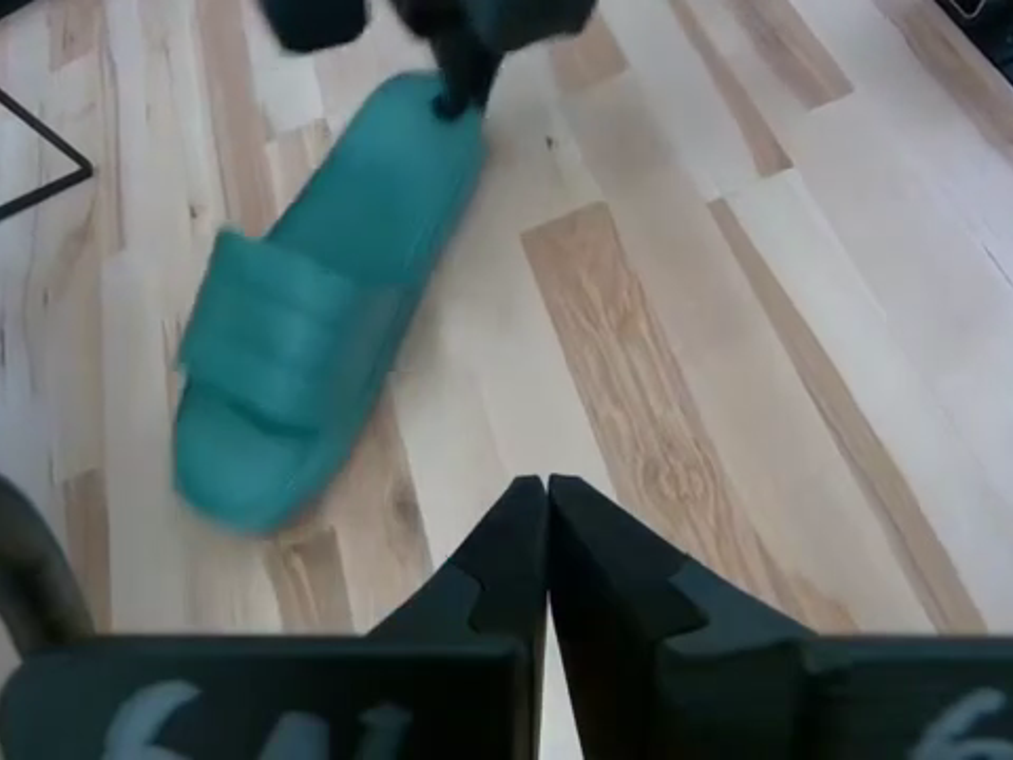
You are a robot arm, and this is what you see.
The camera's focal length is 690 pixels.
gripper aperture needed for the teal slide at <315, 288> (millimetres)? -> 94
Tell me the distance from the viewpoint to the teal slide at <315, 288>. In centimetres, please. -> 28.4
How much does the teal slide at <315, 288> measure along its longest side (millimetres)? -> 249
